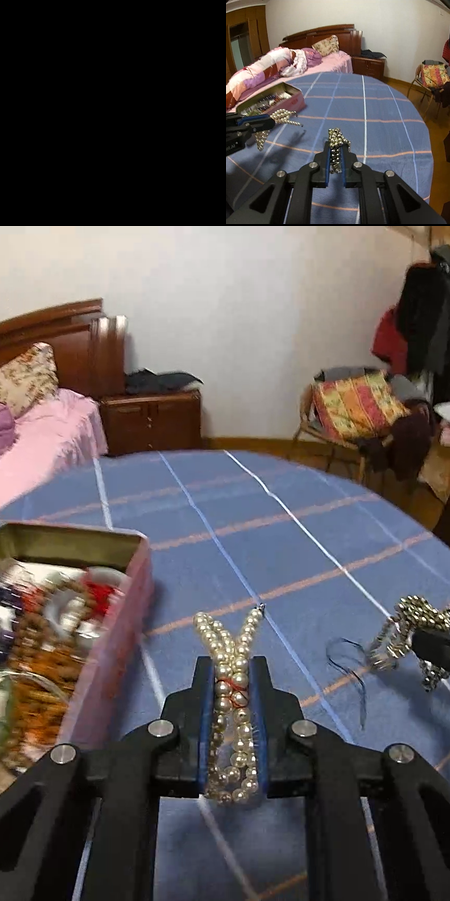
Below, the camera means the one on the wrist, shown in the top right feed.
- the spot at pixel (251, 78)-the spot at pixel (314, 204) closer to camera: the spot at pixel (314, 204)
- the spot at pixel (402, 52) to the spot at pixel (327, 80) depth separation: 1.02 metres
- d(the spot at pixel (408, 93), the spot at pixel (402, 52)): 0.89 metres
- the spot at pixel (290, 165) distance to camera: 0.15 metres
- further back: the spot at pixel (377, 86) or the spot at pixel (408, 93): the spot at pixel (408, 93)
